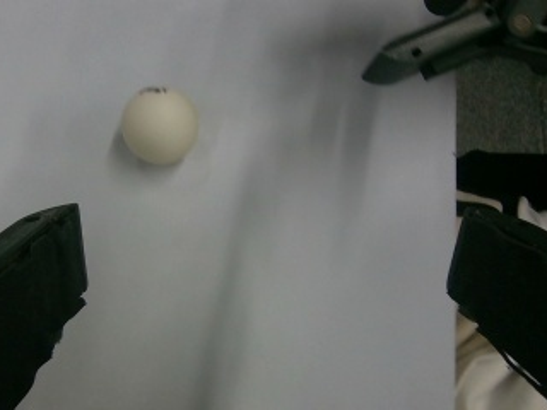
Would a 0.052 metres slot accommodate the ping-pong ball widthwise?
Yes.
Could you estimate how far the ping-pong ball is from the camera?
0.180 metres.
